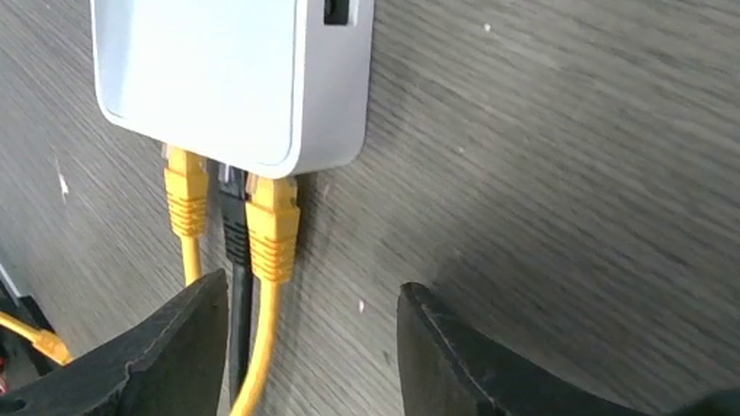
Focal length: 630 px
Sideways adjustment for the yellow plug located at [192, 229]?
=> Left 3.7 cm.
From the tips of the fingers, how far forward along the approach axis is the yellow plug located at [192, 229]?
=> 4.5 cm.
